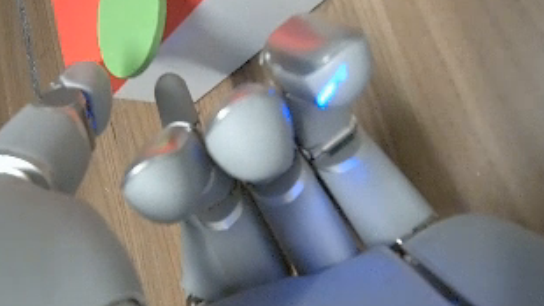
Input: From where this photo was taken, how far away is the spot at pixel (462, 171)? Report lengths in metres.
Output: 0.157 m
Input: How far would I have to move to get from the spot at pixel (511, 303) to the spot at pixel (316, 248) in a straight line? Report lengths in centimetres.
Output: 3.8 cm
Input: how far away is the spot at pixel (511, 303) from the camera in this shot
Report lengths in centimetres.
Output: 6.7 cm
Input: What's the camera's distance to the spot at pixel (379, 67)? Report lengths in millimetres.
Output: 176 mm
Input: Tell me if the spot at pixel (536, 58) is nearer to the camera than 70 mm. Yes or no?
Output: No
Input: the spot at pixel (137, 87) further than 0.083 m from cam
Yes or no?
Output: Yes
